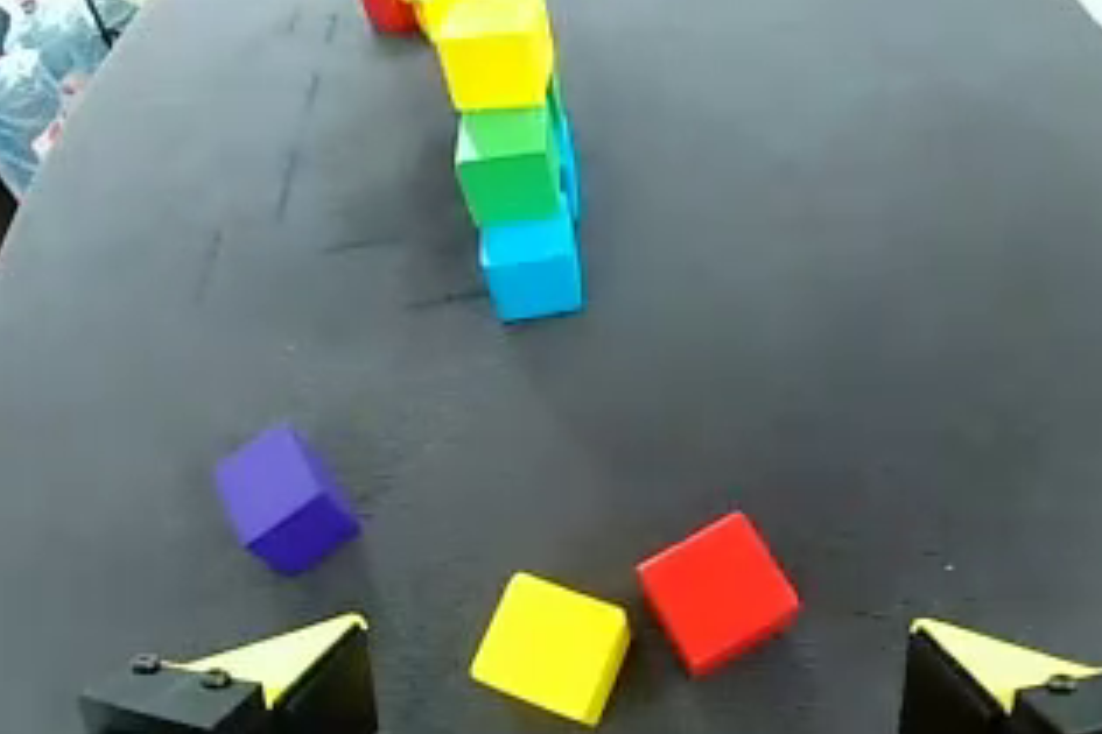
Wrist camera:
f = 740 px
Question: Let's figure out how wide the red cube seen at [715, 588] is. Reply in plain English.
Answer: That'd be about 1.3 inches.

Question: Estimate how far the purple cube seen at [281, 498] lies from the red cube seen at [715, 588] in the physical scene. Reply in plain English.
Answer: 5.0 inches

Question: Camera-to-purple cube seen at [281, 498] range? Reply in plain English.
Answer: I'd estimate 7.7 inches.

